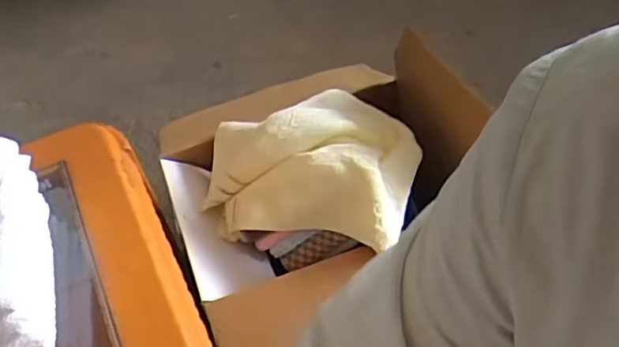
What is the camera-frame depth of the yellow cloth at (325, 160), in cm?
77.1
